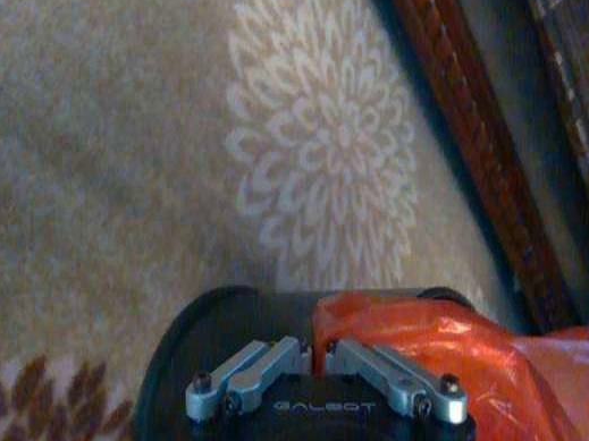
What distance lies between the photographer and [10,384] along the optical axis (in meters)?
0.285

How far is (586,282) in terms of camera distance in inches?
29.27

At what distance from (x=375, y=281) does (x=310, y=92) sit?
0.256 m

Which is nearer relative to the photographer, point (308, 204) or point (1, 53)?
point (1, 53)

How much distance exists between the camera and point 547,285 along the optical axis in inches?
30.71

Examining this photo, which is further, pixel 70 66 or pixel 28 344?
pixel 70 66

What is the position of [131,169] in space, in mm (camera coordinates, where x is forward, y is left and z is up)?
(360, 162, 38)

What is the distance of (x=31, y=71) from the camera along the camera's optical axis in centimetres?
31.1

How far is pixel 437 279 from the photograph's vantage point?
746mm

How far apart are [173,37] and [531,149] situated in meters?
0.607

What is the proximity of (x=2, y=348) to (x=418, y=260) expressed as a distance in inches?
24.76

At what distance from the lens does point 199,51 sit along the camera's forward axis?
1.376 ft

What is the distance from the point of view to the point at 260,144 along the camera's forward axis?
46.9 cm

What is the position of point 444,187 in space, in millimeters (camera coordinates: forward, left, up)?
(800, -329, 55)

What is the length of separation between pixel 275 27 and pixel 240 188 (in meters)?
0.181

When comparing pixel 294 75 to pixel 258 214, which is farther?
pixel 294 75

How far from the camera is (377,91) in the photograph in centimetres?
65.2

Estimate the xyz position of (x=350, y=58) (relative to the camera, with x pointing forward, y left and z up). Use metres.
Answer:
(0.602, -0.092, 0.202)

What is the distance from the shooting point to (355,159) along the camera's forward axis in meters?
0.598

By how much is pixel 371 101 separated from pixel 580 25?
0.296 m

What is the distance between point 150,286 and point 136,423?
9.5 cm

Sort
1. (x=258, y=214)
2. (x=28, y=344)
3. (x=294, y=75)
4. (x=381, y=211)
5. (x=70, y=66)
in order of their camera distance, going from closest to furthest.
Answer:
(x=28, y=344)
(x=70, y=66)
(x=258, y=214)
(x=294, y=75)
(x=381, y=211)

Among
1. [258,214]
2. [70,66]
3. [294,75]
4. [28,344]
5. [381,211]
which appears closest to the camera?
[28,344]
